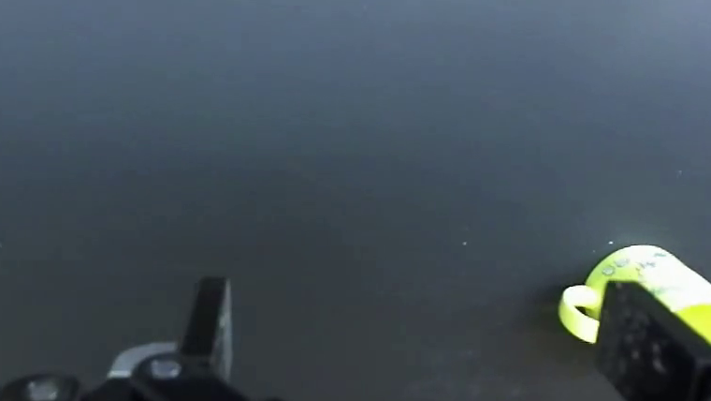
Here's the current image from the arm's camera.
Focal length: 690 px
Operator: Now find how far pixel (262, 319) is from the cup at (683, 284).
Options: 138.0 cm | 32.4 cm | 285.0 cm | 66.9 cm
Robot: 32.4 cm
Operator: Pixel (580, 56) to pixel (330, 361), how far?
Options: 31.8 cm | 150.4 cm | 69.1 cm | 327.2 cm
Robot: 31.8 cm
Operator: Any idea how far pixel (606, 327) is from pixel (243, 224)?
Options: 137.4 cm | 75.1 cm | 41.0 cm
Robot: 41.0 cm
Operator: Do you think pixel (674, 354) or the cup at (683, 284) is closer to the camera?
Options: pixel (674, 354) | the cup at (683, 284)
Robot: pixel (674, 354)
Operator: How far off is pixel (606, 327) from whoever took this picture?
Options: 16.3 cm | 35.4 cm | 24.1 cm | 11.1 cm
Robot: 16.3 cm
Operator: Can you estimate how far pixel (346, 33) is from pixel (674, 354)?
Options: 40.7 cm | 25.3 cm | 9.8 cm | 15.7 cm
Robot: 40.7 cm
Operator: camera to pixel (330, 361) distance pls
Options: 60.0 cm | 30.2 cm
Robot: 60.0 cm
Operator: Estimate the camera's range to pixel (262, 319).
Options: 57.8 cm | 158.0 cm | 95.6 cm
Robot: 57.8 cm
